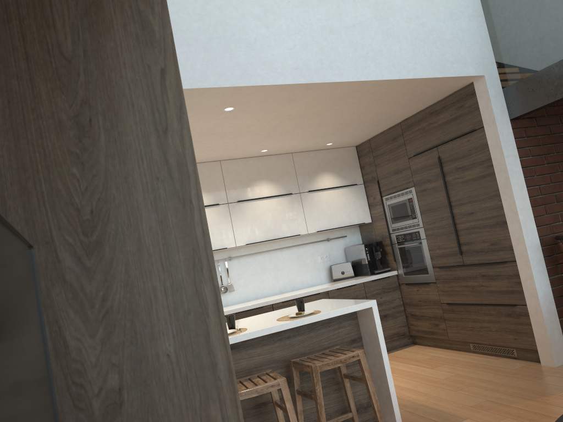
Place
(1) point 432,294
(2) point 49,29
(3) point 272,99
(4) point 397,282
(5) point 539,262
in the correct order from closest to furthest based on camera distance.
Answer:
(2) point 49,29
(3) point 272,99
(5) point 539,262
(1) point 432,294
(4) point 397,282

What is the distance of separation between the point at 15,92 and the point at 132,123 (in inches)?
4.8

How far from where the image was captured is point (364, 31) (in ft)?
11.9

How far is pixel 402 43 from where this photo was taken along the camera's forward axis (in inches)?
148

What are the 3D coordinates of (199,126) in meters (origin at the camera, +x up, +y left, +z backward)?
(0.67, 0.66, -3.89)

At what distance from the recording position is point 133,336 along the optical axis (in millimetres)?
523

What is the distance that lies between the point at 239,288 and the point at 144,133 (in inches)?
196

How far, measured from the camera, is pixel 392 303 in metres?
5.46

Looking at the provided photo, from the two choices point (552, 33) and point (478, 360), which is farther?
point (478, 360)

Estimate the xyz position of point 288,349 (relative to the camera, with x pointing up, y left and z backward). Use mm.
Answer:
(-923, -50, -3256)

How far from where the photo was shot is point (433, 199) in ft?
15.8

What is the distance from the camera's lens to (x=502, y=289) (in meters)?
4.18

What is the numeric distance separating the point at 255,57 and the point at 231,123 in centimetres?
82

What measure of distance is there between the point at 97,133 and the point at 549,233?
13.9 ft

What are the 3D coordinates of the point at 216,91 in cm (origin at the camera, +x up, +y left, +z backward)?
(78, 43, -319)

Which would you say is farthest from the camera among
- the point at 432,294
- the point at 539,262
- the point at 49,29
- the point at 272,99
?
the point at 432,294

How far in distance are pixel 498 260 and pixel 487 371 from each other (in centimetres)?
93

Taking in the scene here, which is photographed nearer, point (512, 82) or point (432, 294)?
point (512, 82)

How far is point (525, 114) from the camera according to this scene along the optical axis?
3.97 m

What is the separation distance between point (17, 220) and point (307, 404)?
3.05 meters

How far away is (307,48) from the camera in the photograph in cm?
343

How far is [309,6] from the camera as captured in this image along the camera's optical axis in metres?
3.49

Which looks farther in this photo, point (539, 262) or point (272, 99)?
point (539, 262)
